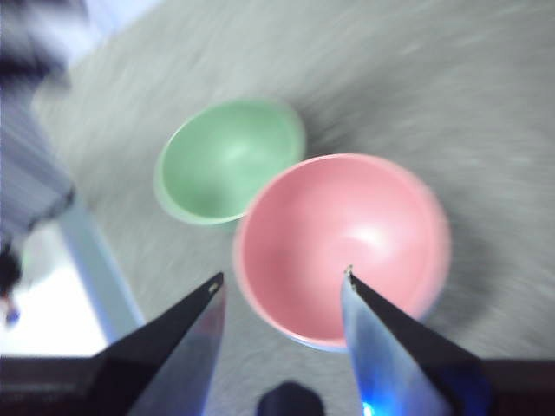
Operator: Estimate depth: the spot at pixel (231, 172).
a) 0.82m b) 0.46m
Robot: b
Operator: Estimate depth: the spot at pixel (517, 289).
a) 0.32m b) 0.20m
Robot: a
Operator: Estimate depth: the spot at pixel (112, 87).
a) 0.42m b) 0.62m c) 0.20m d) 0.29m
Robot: b
